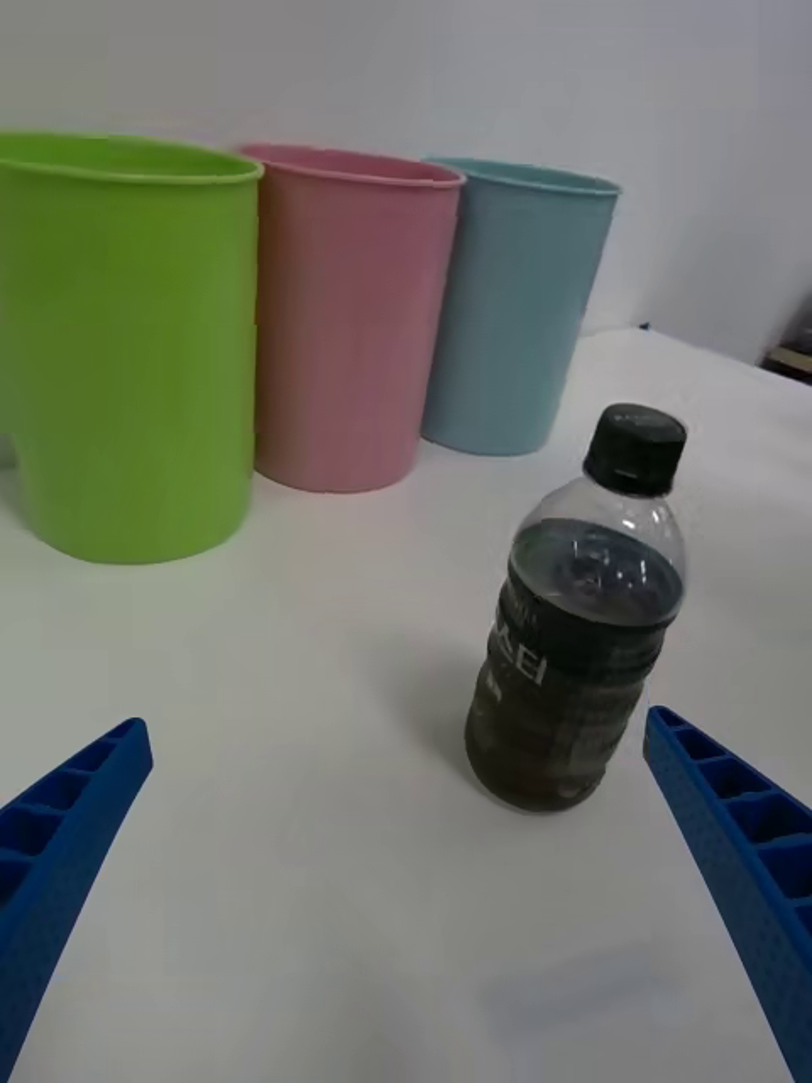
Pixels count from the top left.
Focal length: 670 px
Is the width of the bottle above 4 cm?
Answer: yes
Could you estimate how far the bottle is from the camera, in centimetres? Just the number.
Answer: 24.9
